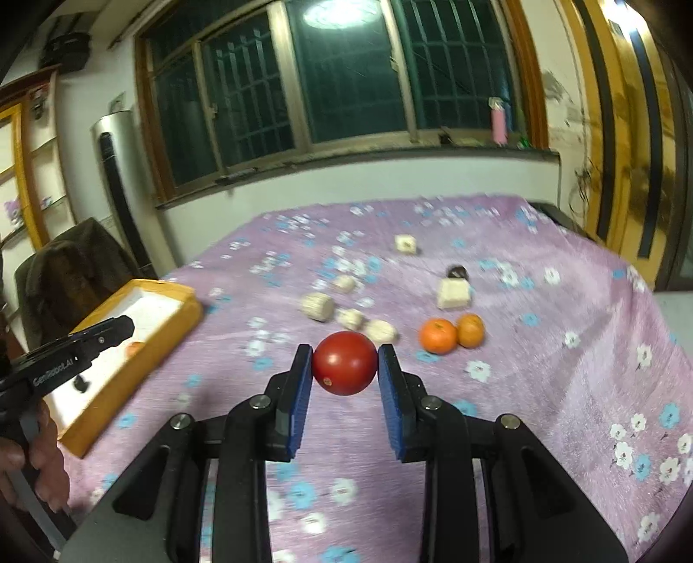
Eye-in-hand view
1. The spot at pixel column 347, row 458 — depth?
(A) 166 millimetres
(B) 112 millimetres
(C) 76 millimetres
A
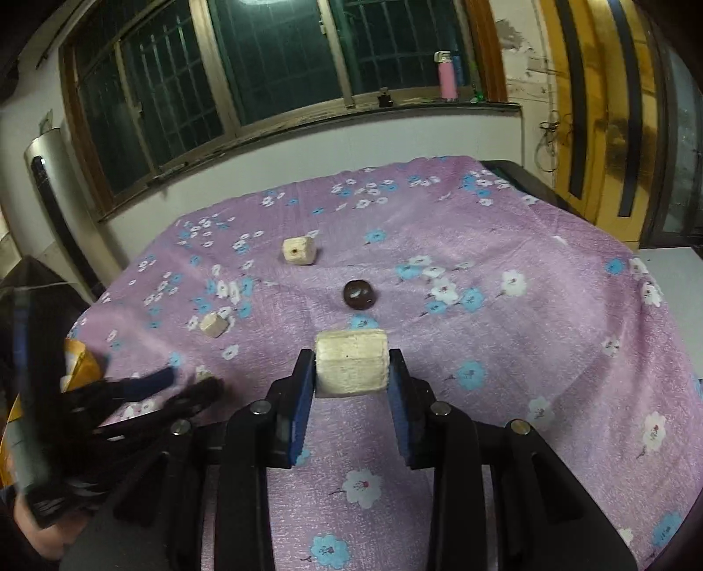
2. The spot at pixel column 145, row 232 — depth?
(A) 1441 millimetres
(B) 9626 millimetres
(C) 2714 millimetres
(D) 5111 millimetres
A
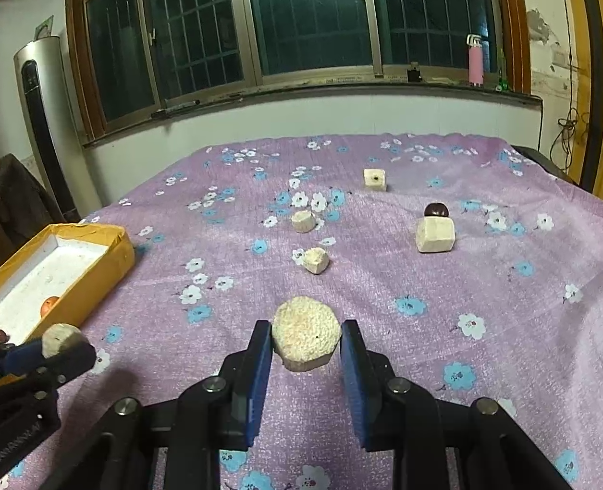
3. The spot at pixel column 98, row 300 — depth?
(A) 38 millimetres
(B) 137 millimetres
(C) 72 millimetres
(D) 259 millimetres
D
